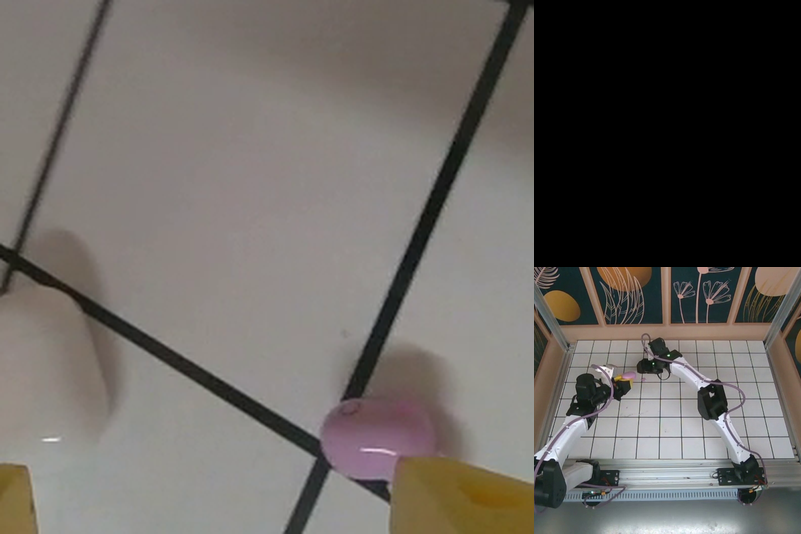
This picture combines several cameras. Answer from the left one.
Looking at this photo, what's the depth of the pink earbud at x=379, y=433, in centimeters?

14.9

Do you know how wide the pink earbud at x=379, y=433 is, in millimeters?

22

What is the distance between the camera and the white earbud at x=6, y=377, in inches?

7.5

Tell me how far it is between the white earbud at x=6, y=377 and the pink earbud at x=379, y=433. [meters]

0.089

